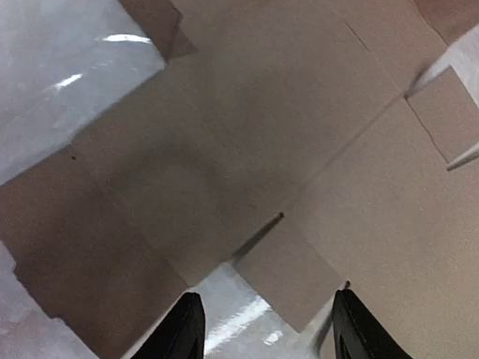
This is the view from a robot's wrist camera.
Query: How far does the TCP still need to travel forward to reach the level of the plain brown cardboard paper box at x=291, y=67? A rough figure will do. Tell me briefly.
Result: 13 cm ahead.
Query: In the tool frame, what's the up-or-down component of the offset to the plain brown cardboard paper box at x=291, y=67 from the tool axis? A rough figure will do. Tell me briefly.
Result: Around 4 cm up, I think.
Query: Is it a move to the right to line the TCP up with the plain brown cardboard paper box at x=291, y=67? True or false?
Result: true
